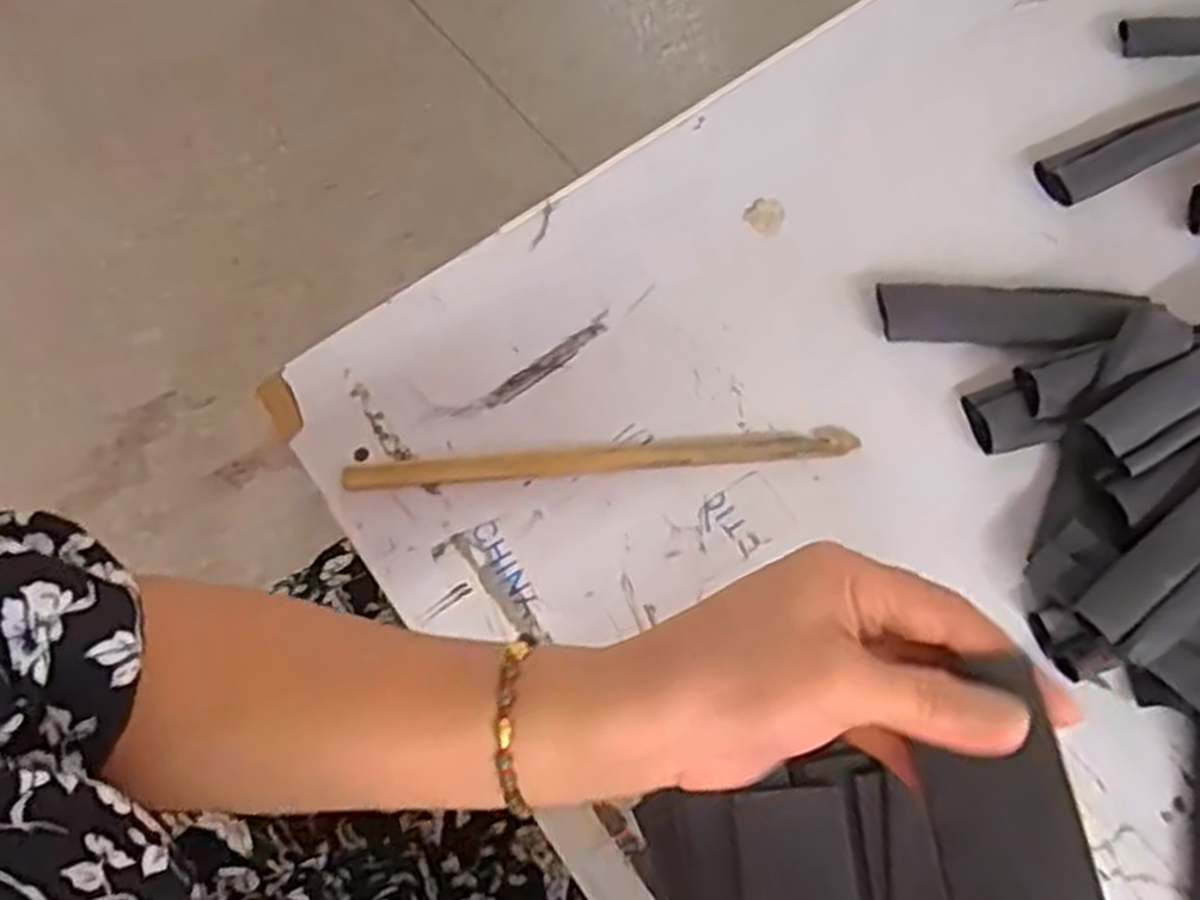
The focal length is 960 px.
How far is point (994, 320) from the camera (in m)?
0.52
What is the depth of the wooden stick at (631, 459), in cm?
50.3
